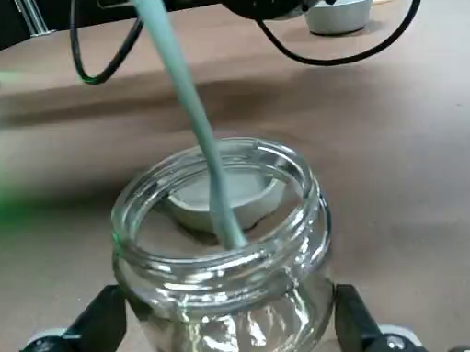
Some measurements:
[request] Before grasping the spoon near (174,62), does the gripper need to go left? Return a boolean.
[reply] true
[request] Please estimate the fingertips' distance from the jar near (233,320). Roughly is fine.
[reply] ~4 centimeters
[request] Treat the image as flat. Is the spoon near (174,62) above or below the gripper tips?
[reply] above
